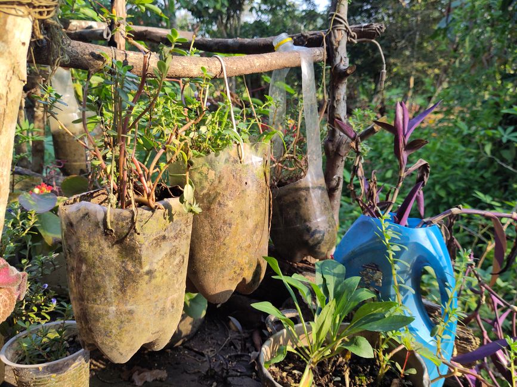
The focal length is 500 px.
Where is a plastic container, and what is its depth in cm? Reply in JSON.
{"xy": [308, 192], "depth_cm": 67.3}
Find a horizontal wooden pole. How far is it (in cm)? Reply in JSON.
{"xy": [213, 44], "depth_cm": 83.7}
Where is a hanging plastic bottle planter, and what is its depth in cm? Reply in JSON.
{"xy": [228, 217], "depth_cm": 52.1}
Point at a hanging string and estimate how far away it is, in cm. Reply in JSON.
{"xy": [231, 108], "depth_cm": 51.7}
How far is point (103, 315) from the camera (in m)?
0.45
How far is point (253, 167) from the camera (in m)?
0.54
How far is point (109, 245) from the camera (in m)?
0.44
